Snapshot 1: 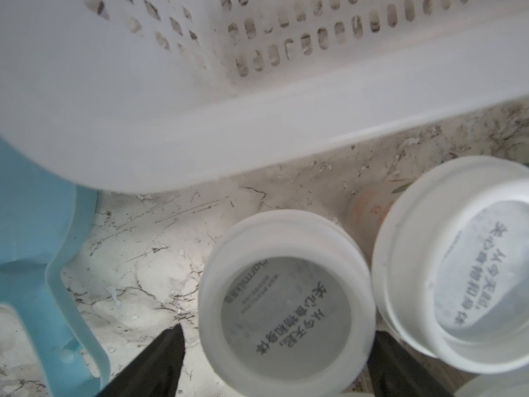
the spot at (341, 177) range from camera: 0.15 m
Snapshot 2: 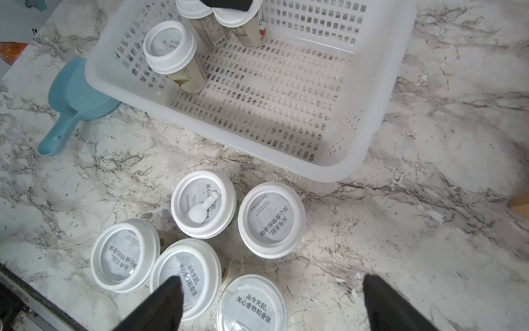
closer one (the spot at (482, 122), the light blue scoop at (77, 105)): the spot at (482, 122)
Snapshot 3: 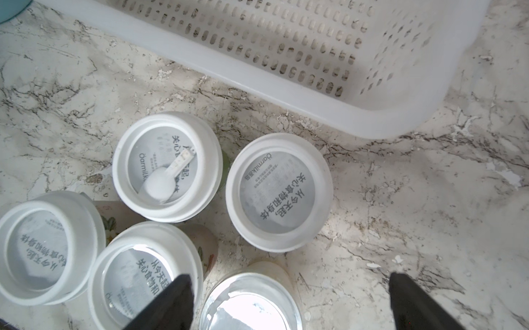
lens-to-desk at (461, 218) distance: 0.20 m
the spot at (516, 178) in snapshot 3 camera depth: 0.19 m
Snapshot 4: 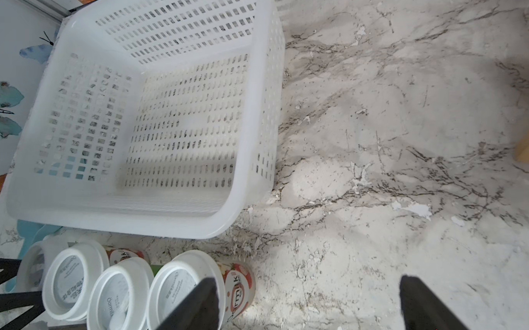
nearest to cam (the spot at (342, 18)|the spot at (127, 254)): the spot at (342, 18)
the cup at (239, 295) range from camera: 0.25 m
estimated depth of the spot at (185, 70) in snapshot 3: 0.25 m
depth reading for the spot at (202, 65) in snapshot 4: 0.39 m
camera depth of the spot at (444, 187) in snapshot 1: 0.07 m
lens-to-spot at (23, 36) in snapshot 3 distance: 0.28 m
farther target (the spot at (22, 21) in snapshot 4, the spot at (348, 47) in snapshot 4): the spot at (22, 21) in snapshot 4
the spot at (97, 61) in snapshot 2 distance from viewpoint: 0.26 m
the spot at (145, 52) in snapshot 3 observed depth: 0.26 m
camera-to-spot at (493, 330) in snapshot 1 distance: 0.08 m
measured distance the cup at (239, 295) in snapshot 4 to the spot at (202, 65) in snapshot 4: 0.29 m
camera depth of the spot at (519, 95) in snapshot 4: 0.18 m
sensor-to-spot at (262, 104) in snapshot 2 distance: 0.33 m
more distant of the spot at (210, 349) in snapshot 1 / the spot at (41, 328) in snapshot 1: the spot at (41, 328) in snapshot 1
